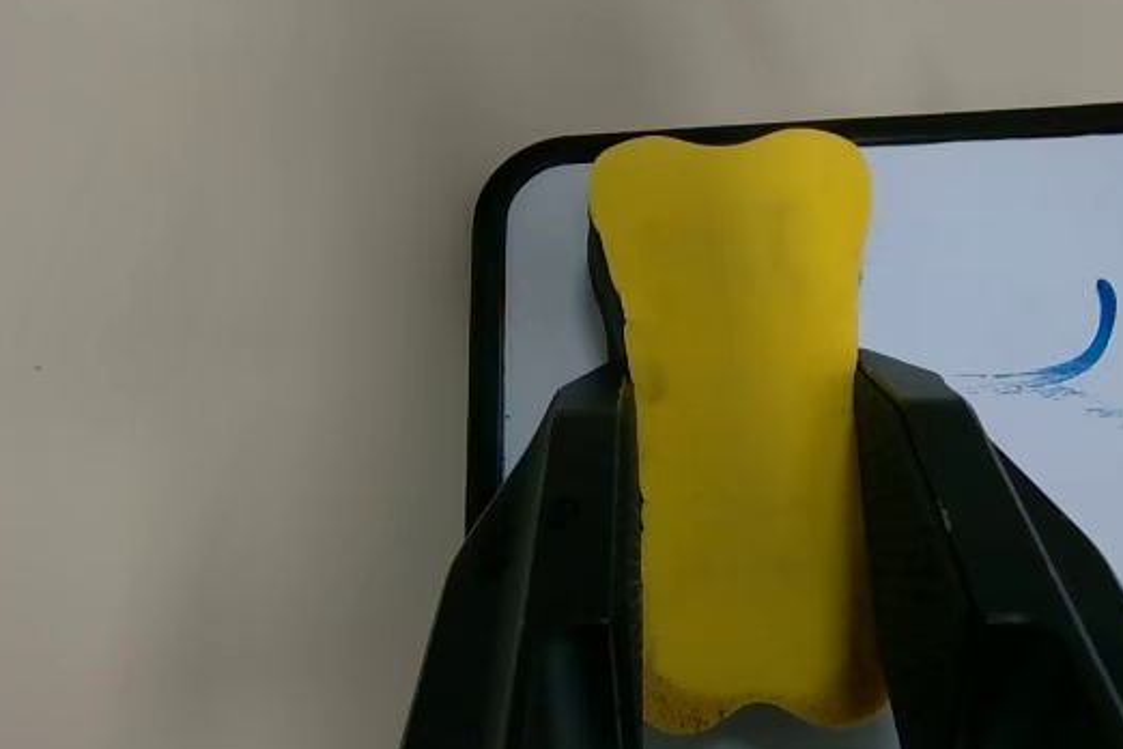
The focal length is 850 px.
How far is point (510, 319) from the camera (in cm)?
11.0
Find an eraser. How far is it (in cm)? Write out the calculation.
Position in the image: (732, 334)
Edges: (729, 147), (752, 702)
Size in the image = √((752 - 729)² + (702 - 147)²) = 555 px
Physical size ≈ 6.1 cm
Distance from the camera = focal length · physical size / size in the image = 850 · 6.1 / 555 = 9.3 cm
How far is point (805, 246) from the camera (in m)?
0.10
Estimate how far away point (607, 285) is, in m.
0.10
